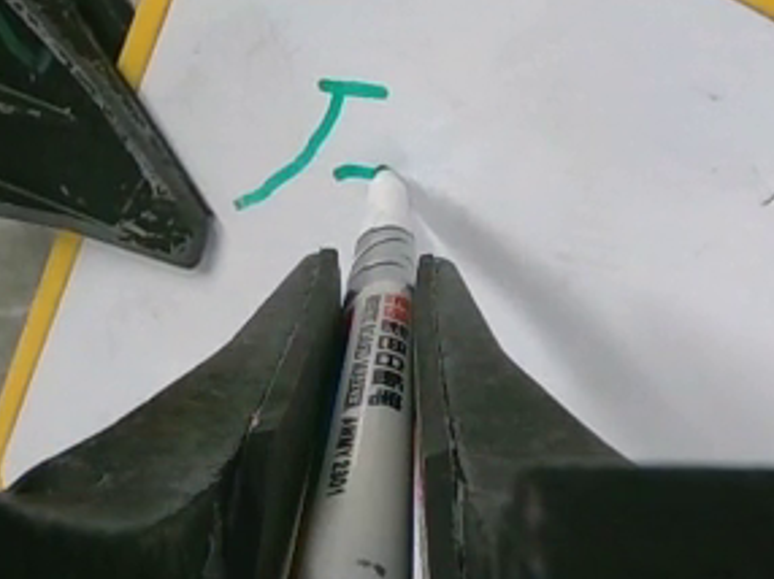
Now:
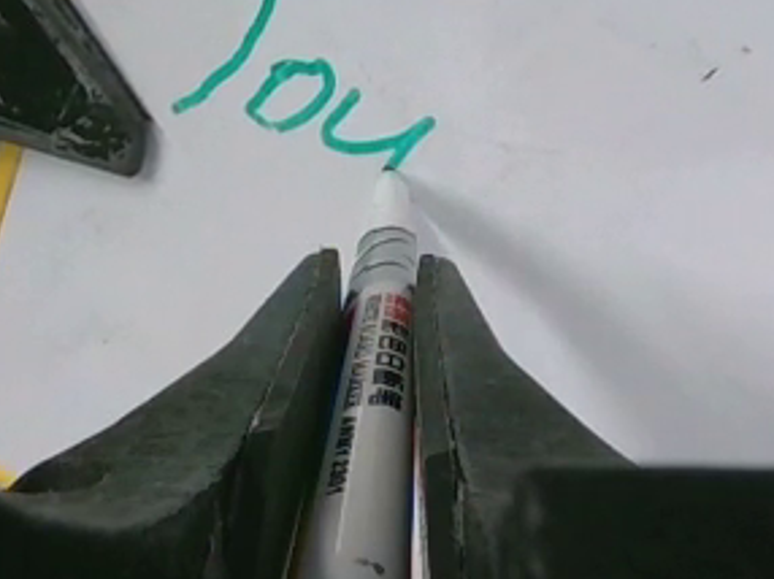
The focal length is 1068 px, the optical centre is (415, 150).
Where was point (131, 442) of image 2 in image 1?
on the gripper
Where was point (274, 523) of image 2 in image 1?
on the gripper
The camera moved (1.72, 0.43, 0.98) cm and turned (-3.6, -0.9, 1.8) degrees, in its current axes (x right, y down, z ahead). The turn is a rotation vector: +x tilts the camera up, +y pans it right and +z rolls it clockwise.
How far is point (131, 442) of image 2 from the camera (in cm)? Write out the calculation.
Same point in image 1: it moves with the camera, so can't triangulate
Estimated depth ≈ 8.4 cm
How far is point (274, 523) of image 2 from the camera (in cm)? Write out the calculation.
Same point in image 1: it moves with the camera, so can't triangulate
Estimated depth ≈ 8.5 cm
